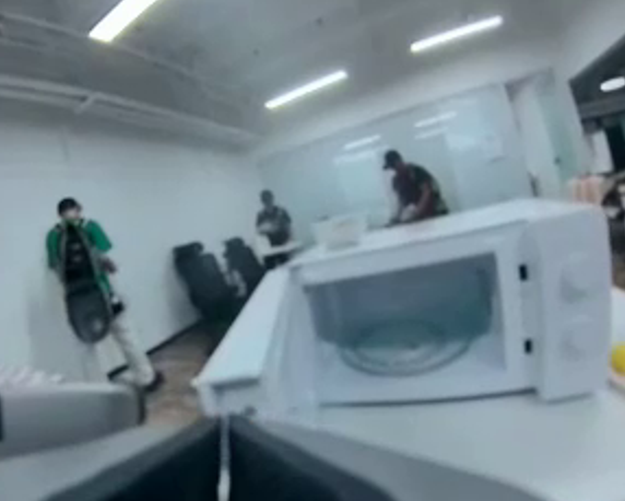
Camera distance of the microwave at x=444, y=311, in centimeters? approx. 67.1 centimeters
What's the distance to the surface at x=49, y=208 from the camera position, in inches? approx. 94.7 inches
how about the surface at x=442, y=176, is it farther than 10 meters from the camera nope
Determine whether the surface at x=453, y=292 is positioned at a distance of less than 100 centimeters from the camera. yep
